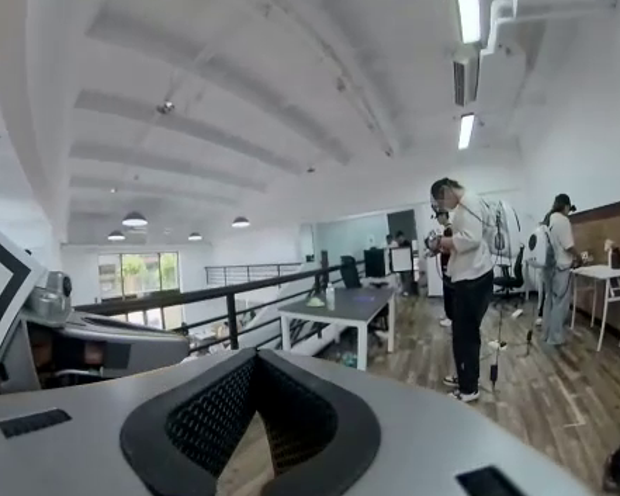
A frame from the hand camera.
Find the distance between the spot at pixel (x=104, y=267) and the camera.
about 4.31 m

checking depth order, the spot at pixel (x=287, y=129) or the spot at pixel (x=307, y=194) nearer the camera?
the spot at pixel (x=287, y=129)

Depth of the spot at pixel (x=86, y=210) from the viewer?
about 3.84 m

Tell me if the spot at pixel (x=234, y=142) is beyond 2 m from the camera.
yep

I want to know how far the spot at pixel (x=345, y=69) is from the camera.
about 2.27 m

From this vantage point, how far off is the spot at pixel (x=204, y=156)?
about 3.94 m

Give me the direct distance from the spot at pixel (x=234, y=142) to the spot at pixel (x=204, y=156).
about 0.85 m

